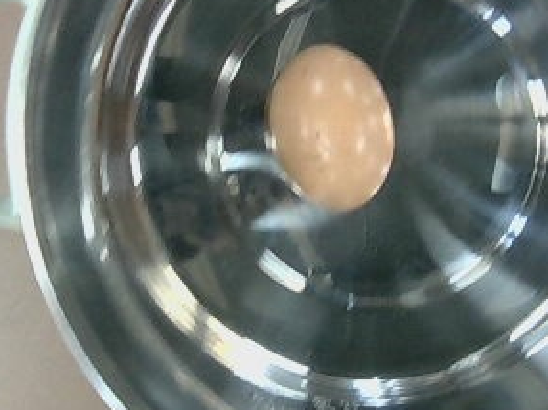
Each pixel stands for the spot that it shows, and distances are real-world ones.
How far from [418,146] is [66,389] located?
18.0cm

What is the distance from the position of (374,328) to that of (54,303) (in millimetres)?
143

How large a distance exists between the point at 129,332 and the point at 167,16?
0.349 feet

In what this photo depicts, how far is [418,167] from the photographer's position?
1.136 feet

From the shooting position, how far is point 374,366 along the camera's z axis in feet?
1.119

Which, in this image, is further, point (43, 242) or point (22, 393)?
point (22, 393)

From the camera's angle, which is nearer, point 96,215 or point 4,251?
point 96,215

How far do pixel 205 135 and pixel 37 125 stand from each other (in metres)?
0.098

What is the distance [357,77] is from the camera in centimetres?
32.6

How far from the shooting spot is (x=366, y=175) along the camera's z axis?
12.88 inches

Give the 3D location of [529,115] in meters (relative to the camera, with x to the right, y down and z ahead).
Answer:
(0.099, -0.034, 0.340)

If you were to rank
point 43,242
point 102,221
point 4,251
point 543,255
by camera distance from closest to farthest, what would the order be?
point 43,242 → point 102,221 → point 543,255 → point 4,251

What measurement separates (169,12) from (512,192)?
0.491 feet

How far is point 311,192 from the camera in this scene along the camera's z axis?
33.3cm

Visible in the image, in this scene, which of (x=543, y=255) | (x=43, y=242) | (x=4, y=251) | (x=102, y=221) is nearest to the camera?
(x=43, y=242)

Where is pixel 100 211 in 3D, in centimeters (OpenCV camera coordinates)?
(-5.2, 0.2, 26.7)

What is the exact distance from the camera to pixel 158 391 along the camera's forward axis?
26.5 cm

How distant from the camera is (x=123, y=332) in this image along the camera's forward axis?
0.264m

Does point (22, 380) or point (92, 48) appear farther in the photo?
point (22, 380)

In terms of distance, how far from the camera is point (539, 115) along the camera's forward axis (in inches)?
13.34

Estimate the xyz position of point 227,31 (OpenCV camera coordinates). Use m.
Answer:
(-0.017, -0.062, 0.321)

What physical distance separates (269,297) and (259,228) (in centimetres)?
2.7

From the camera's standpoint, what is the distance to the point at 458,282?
34.9cm
